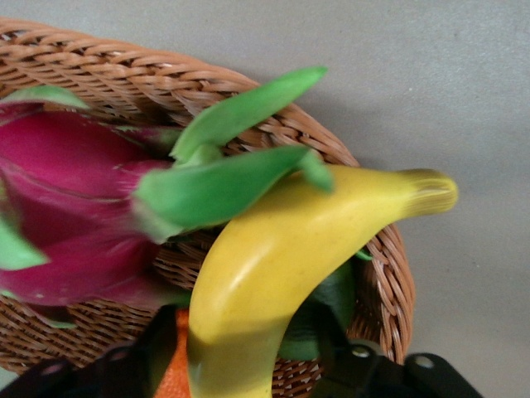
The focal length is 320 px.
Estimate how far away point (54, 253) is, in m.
0.131
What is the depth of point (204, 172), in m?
0.106
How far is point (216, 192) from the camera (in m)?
0.104
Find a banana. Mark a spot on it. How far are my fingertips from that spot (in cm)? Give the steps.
Where the fingertips would meet: pixel (245, 317), depth ≈ 16.4 cm
Banana: pixel (277, 250), depth ≈ 10.4 cm
Forward = object depth - fingertip depth = 10.4 - 16.4 = -6.0 cm
Right of the fingertips ≈ 1.4 cm
Down from the fingertips ≈ -4.3 cm
Distance = √(forward² + right² + down²) = √((-6.0)² + 1.4² + (-4.3)²) = 7.5 cm
